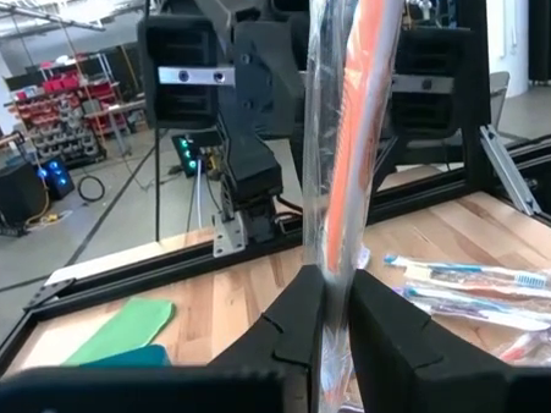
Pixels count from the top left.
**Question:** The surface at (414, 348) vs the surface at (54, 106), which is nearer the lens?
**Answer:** the surface at (414, 348)

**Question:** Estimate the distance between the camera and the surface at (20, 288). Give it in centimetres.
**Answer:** 278.6 cm

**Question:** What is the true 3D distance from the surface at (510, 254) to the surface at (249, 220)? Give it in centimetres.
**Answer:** 36.0 cm

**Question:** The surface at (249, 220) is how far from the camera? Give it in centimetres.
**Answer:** 61.5 cm

